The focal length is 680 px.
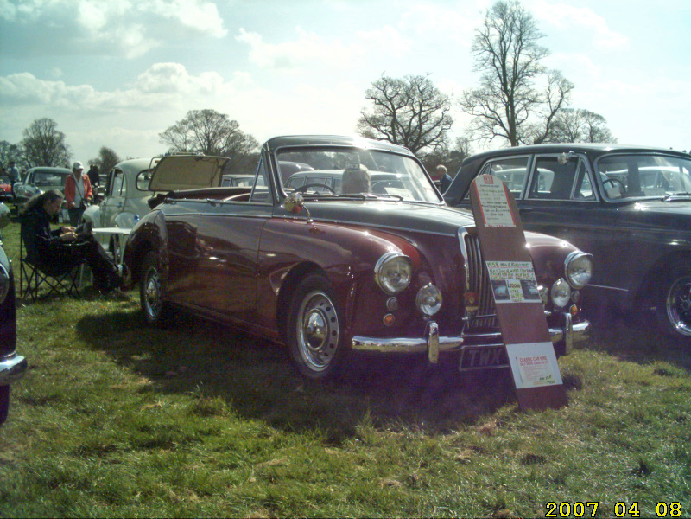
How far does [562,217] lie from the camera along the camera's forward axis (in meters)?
6.87

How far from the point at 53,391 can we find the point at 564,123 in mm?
40455

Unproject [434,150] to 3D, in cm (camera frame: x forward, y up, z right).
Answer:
(4369, 692, 571)

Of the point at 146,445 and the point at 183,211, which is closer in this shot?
the point at 146,445

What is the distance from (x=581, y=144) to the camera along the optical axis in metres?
7.28

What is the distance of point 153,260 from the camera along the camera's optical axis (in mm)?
6734

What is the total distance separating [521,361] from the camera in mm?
4230

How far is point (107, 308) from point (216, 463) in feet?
15.6

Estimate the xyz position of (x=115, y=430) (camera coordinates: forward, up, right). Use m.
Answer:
(3.64, -0.91, -1.22)

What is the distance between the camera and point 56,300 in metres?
7.90

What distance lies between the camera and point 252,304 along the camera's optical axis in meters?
5.09

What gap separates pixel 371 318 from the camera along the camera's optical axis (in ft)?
13.3

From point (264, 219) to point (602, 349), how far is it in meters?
3.05

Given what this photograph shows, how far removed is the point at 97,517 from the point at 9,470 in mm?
729

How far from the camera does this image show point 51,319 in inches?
268

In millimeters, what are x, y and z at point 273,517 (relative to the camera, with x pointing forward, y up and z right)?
(2682, -1010, -283)

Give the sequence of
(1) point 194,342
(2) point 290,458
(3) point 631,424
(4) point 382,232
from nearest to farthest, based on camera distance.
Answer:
(2) point 290,458, (3) point 631,424, (4) point 382,232, (1) point 194,342

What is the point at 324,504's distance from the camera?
9.16 ft

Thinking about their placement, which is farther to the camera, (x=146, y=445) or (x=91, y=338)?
(x=91, y=338)

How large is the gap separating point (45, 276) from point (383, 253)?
5548mm

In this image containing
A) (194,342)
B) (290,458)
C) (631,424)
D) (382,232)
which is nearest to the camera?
(290,458)

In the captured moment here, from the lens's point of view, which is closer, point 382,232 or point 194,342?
point 382,232

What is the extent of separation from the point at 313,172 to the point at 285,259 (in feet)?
3.73
